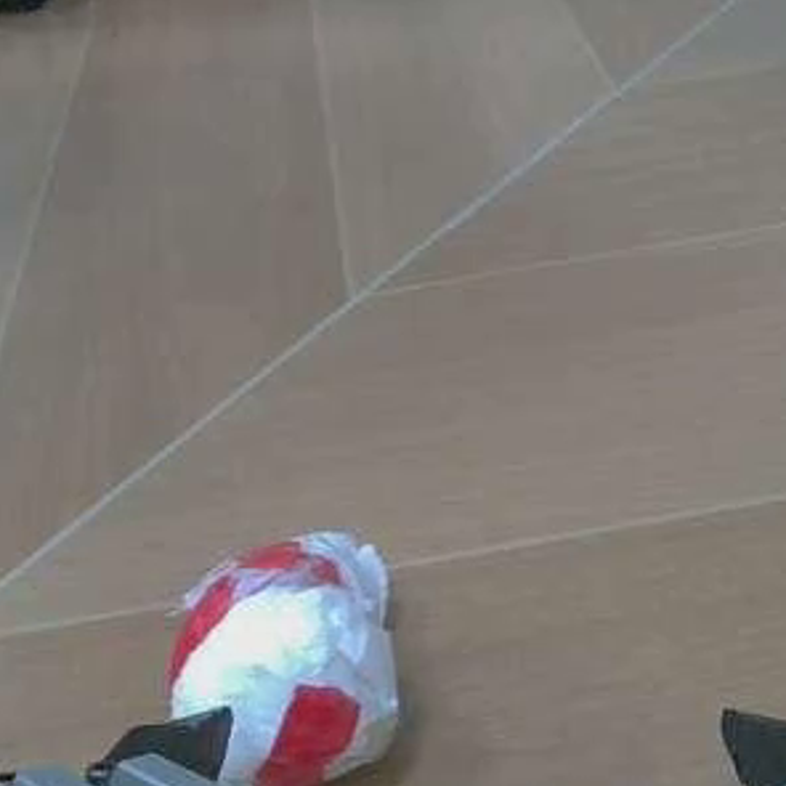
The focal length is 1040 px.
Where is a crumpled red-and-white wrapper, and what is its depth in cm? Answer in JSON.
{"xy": [285, 657], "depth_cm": 22.9}
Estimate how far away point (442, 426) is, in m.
0.35
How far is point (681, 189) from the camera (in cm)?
43.4
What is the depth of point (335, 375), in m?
0.38
